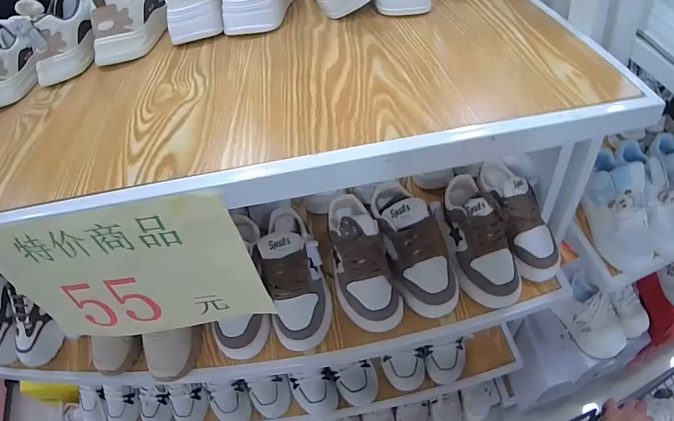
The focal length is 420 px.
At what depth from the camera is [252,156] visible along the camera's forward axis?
1.073ft

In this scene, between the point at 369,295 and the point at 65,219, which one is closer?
the point at 65,219

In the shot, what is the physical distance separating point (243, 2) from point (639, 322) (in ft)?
3.393

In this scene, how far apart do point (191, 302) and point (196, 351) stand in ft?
0.787

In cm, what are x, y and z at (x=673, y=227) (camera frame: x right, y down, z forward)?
(60.5, 5.6, 57.9)

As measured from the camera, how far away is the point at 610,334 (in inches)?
30.44

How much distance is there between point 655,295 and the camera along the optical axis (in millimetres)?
888

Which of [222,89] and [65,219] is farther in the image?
[222,89]

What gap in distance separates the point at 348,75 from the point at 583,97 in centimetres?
23.4

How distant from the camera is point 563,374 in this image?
85.5 centimetres

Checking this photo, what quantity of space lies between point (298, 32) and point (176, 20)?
159 mm

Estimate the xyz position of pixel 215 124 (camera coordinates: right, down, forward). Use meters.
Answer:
(-0.112, -0.076, 0.363)

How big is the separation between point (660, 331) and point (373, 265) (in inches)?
36.75

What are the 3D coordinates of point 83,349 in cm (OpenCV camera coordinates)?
(-46.6, 27.0, 63.2)

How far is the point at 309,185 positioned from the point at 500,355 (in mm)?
824

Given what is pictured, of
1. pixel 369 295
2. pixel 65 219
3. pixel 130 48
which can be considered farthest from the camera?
pixel 369 295

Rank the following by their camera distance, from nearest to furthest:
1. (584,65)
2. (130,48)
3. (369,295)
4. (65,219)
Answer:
1. (65,219)
2. (584,65)
3. (130,48)
4. (369,295)

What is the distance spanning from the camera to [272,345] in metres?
0.616

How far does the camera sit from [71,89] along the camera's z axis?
455mm

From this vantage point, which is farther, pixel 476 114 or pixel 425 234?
pixel 425 234

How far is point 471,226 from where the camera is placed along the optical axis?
626 mm

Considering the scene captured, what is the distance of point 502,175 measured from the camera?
0.683 meters

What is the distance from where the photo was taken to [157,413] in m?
0.859
